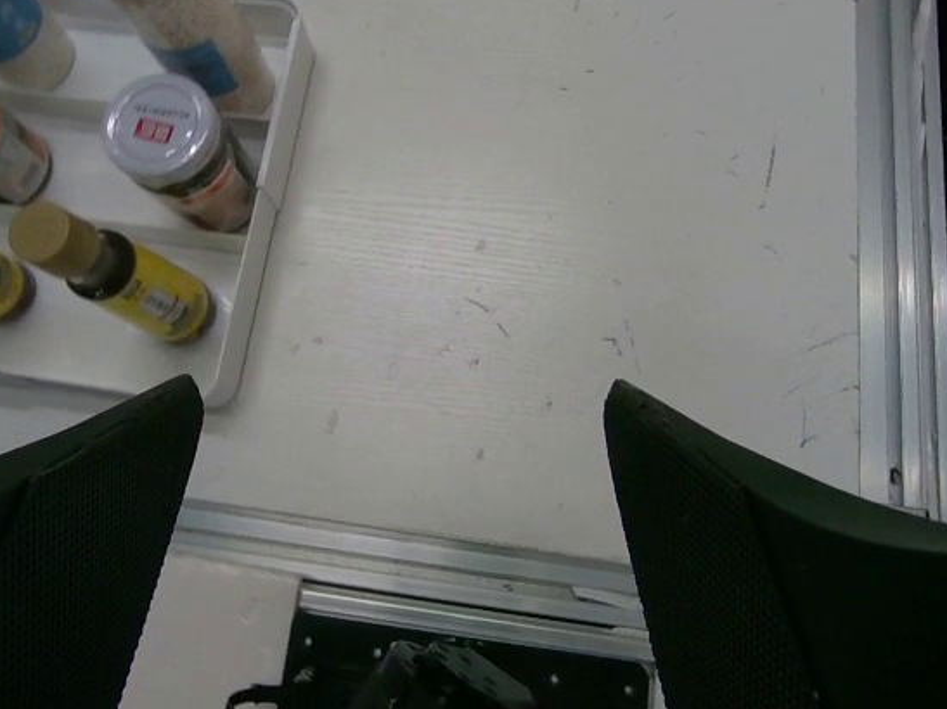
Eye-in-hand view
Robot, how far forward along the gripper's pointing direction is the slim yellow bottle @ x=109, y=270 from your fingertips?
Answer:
~14.0 cm
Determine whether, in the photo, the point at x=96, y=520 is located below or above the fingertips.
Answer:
Below
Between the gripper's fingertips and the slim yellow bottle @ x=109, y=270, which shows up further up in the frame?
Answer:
The slim yellow bottle @ x=109, y=270
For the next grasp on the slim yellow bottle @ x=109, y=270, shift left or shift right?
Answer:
Left
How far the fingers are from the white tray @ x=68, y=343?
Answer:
~36.5 cm
